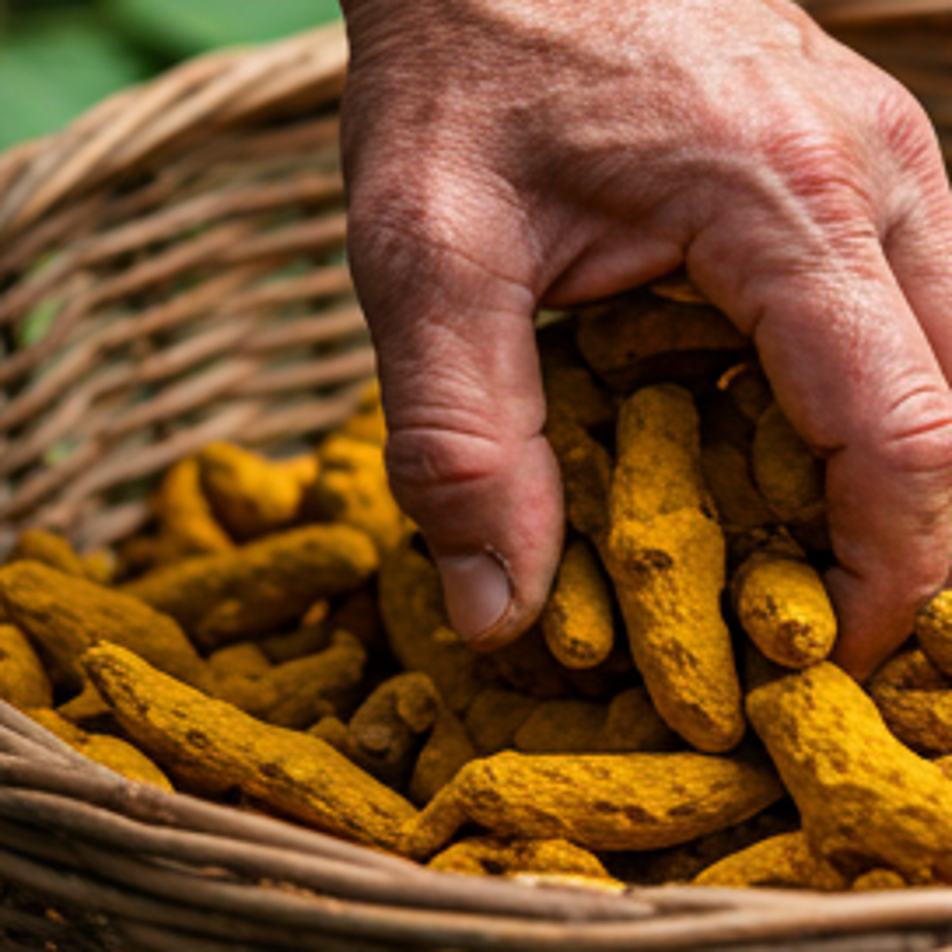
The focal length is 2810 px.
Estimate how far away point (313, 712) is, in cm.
44.0
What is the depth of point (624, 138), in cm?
40.2
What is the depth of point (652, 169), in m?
0.403
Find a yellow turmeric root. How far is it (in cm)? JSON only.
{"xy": [673, 568], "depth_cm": 40.2}
